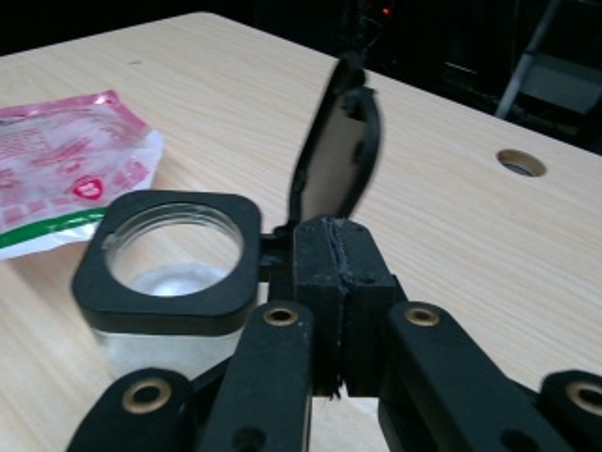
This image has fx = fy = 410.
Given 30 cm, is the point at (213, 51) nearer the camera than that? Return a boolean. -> False
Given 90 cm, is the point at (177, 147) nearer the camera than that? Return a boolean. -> True
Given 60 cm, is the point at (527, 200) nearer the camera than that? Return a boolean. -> True
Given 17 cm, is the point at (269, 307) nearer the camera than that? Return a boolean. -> True
